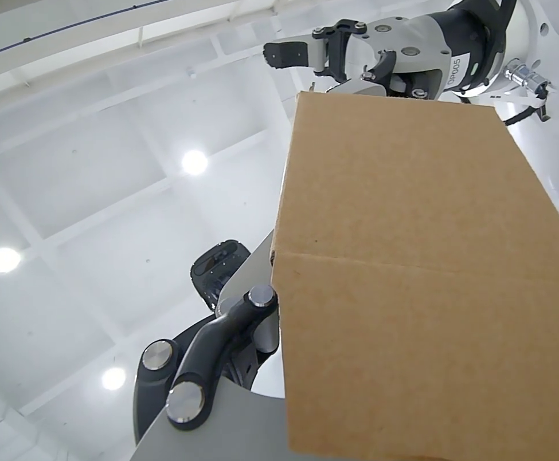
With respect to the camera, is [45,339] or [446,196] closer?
[446,196]

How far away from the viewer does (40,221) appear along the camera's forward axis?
3304mm

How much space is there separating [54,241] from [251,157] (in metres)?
2.493

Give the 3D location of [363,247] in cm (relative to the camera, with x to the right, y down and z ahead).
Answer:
(2.0, 0.4, 6.7)

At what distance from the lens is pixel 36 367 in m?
3.719

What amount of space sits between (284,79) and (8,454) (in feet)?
19.583

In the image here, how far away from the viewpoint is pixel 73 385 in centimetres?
389.8

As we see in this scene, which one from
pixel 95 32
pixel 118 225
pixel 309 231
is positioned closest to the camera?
pixel 309 231

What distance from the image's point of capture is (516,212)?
0.231ft

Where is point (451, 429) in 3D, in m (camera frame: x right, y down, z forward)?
(0.033, 0.039, 0.051)

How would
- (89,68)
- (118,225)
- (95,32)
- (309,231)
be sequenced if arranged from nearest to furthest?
(309,231)
(95,32)
(89,68)
(118,225)

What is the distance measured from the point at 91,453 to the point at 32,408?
45.11 inches

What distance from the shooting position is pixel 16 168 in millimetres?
3093

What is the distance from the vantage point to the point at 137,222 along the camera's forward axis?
3.543 metres

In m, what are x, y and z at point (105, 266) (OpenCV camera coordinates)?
(-2.173, 0.448, 3.601)

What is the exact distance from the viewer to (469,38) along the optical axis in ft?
0.532

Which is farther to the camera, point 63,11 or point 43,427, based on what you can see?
point 43,427

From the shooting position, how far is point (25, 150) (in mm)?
3064

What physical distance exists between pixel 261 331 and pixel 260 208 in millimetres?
3725

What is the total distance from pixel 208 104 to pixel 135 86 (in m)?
0.783

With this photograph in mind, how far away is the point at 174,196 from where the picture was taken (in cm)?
354.9

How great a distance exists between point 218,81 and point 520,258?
12.309ft
